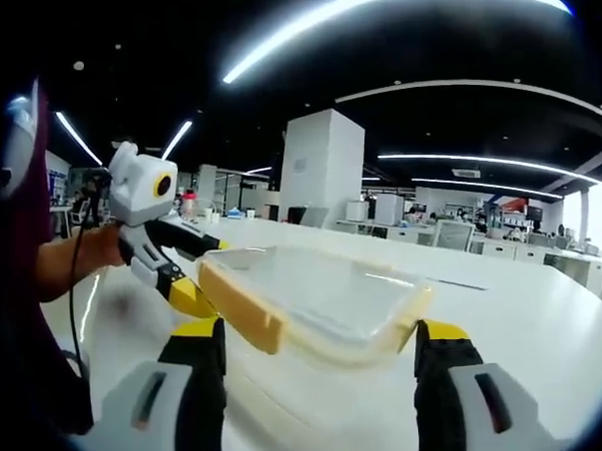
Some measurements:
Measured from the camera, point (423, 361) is 6.9 cm away.
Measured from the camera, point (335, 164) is 327.4 cm away.
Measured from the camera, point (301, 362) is 16.3 cm away.
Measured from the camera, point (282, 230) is 117.3 cm away.
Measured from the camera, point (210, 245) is 24.9 cm away.
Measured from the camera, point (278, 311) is 10.3 cm away.
